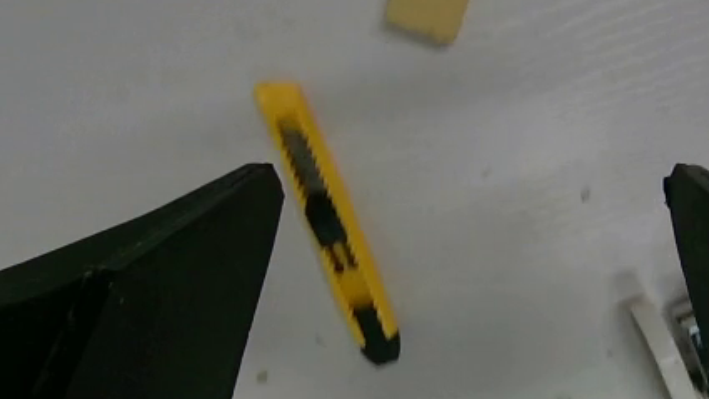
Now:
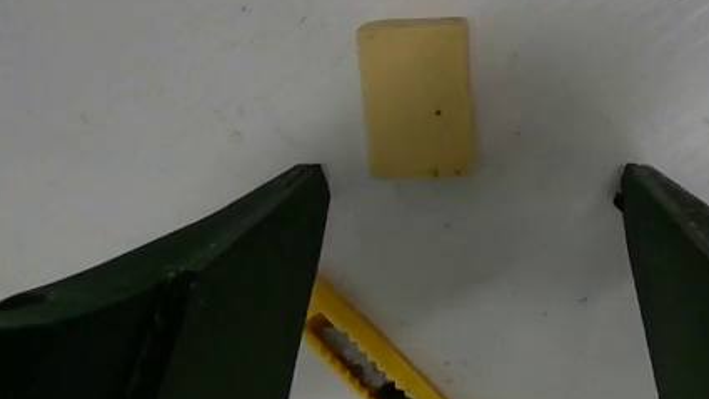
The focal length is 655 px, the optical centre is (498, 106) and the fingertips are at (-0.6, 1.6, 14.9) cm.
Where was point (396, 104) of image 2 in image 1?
out of view
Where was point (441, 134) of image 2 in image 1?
[444, 7]
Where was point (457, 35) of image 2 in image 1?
out of view
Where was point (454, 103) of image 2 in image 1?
out of view
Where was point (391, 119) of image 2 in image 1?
out of view
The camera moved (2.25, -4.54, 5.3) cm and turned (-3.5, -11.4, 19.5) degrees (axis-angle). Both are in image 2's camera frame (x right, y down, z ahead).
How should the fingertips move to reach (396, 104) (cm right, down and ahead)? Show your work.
In image 1: out of view, so can't triangulate
Estimated depth: about 13.4 cm
Right of the camera = (x - centre x) * depth / focal length = (396 - 498) * 13.4 / 655 = -2.1 cm
Down from the camera = (y - centre y) * depth / focal length = (104 - 106) * 13.4 / 655 = 0.0 cm
From the fingertips = (right, down, depth) - fingertips = (-2.1, 0.0, 13.4) - (-0.6, 1.6, 14.9) = (-1.5, -1.6, -1.5) cm
If I closed now, would that point be between the fingertips? no
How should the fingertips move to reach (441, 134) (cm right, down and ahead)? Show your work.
In image 1: (444, 7)
Lens distortion: small
With the camera's turn undone = (444, 7) rotated by (3.5, 11.4, -19.5) degrees = (535, -32)
Disparity in y = -32 - 134 = -166 px
Pixels from centre = -32 - 106 = -138 px
Depth = (focal length * move down - pixels from centre * move ahead) / disparity = (655 * (-4.54) - (-138) * 5.3) / (-166) = (-2973.7 - (-731.4)) / (-166) = -2242.3 / (-166) = 13.5 cm
Right of the camera = (x - centre x) * depth / focal length = (441 - 498) * 13.5 / 655 = -1.2 cm
Down from the camera = (y - centre y) * depth / focal length = (134 - 106) * 13.5 / 655 = 0.6 cm
From the fingertips = (right, down, depth) - fingertips = (-1.2, 0.6, 13.5) - (-0.6, 1.6, 14.9) = (-0.6, -1.0, -1.4) cm
If I closed now, would that point be between the fingertips? maybe
